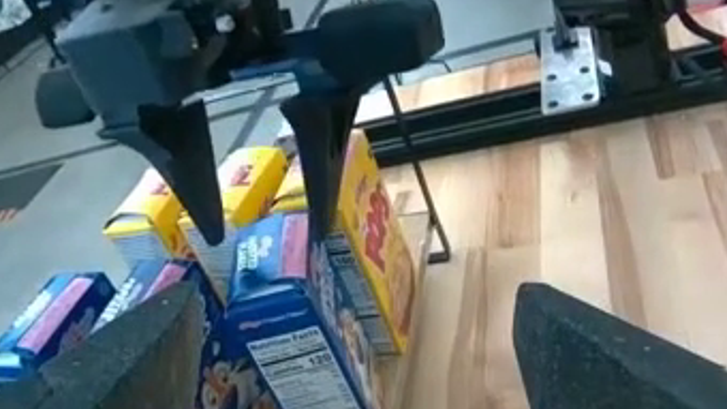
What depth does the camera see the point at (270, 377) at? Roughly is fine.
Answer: 0.3 m
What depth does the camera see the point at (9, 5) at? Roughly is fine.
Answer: 5.0 m
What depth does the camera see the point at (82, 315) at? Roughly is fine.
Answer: 0.4 m
